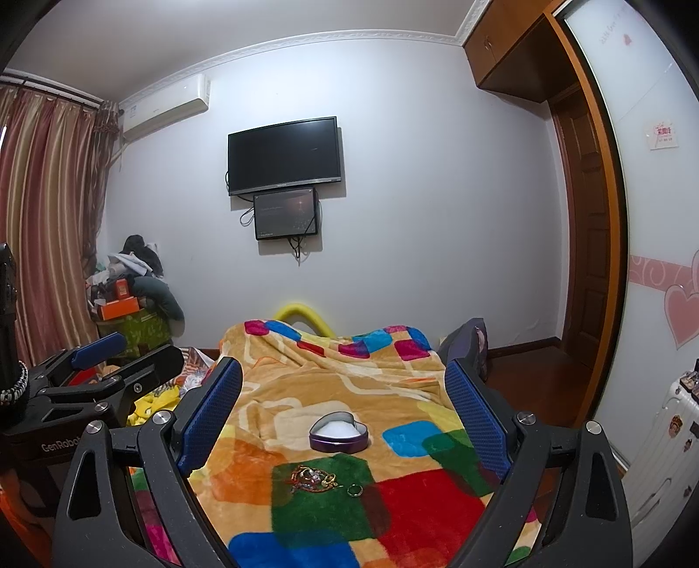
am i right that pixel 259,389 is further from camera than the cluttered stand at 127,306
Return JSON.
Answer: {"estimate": false}
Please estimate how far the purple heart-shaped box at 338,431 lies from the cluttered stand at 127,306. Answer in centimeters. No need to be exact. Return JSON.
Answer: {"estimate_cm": 163}
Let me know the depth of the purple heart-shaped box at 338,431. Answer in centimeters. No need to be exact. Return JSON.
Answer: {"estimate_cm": 45}
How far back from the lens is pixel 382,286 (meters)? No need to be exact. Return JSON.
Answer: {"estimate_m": 1.71}
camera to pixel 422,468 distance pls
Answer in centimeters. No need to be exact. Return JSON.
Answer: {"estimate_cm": 33}
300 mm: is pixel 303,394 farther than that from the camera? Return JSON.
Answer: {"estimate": true}
